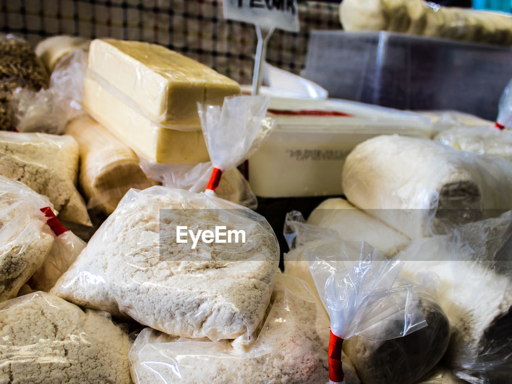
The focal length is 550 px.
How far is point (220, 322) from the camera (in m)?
0.454
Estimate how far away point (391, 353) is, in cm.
49.4
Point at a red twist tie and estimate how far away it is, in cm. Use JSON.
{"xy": [335, 357], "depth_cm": 47.4}
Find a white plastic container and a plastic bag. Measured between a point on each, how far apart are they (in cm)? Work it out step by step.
White plastic container: pixel (320, 143), depth ≈ 75.3 cm
Plastic bag: pixel (179, 264), depth ≈ 48.7 cm
Difference in the image plane ≈ 21.4 cm
Depth difference = 75.3 - 48.7 = 26.6 cm
Straight-line distance = √(difference in the image plane² + depth difference²) = √(21.4² + 26.6²) = 34.1 cm
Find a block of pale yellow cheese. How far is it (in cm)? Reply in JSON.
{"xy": [158, 80], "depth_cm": 58.8}
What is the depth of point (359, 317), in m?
0.462
